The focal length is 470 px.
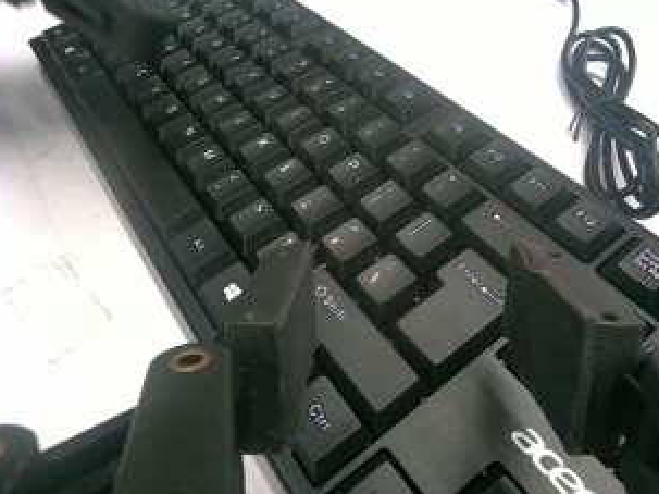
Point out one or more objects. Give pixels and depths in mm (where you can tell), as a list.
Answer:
- keyboard (268, 155): 179 mm
- coiled cable (614, 122)

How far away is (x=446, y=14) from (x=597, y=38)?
3.28 inches

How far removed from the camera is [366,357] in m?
0.126

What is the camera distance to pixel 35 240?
20.0cm

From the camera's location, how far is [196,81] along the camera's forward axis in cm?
21.6

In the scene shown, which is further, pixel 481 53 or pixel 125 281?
pixel 481 53

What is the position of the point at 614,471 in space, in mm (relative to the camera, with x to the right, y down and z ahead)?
(65, 52, 102)

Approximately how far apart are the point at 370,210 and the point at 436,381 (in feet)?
0.195

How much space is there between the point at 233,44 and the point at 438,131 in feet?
0.405

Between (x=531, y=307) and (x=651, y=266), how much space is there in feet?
0.226

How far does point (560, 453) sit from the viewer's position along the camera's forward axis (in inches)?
4.21

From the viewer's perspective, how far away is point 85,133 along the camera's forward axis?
21.6 cm

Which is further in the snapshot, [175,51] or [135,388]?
[175,51]

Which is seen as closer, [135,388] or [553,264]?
[553,264]

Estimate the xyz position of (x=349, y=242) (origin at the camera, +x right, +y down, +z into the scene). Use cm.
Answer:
(0.7, -0.1, 14.8)

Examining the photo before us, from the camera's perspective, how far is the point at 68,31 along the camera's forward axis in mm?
267

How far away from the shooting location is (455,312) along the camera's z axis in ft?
0.422

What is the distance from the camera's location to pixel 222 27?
0.243 metres
